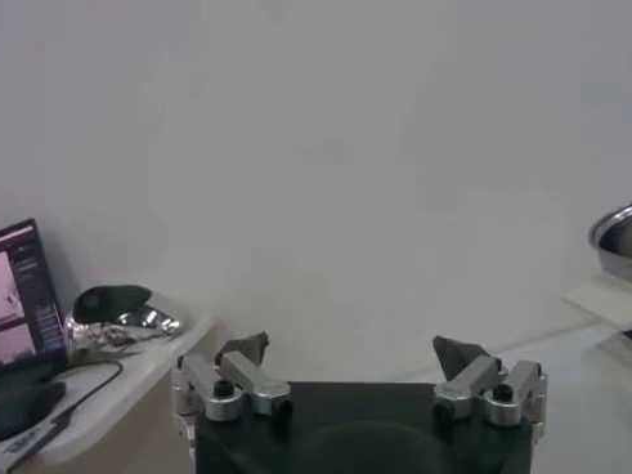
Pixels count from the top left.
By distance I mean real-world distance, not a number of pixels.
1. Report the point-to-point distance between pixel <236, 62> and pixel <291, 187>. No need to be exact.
~211 millimeters
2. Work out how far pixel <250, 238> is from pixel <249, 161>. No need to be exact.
~126 millimeters
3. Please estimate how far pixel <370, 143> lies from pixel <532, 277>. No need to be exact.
~333 millimeters
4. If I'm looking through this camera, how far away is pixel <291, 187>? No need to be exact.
~686 millimeters
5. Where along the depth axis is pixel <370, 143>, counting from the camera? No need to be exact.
~657 millimeters
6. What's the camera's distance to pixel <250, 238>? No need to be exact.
~711 millimeters
